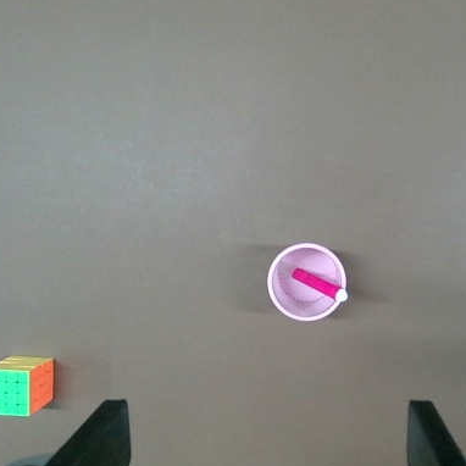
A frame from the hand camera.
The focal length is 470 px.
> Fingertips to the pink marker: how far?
387 millimetres
